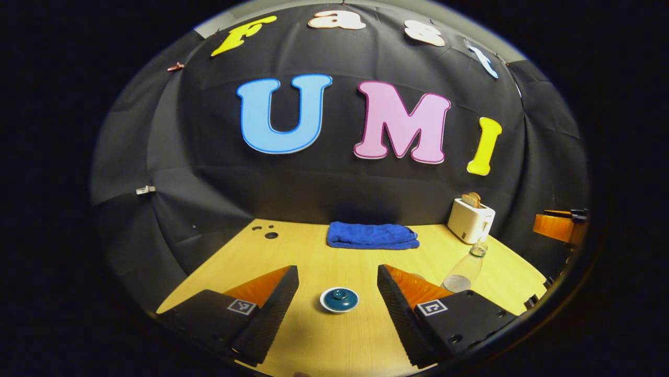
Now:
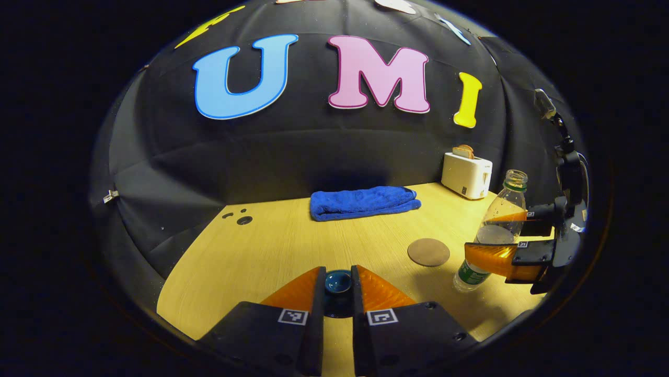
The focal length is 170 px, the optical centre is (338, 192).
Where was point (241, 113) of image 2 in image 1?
[282, 150]
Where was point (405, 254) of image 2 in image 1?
hidden
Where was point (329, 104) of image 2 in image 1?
[354, 154]
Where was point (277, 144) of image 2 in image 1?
[308, 180]
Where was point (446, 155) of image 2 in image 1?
[455, 201]
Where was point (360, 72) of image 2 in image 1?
[384, 123]
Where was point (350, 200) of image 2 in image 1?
[361, 233]
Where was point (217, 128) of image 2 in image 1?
[259, 157]
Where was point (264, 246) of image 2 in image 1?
[284, 260]
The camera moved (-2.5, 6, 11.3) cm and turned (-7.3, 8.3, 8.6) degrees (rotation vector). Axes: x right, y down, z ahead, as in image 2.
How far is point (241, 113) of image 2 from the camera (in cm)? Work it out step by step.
Same point in image 1: (282, 150)
Lens distortion: too large to triangulate
Depth: about 37.6 cm
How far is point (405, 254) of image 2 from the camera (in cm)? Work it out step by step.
Same point in image 1: hidden, so can't triangulate
Depth: about 31.9 cm
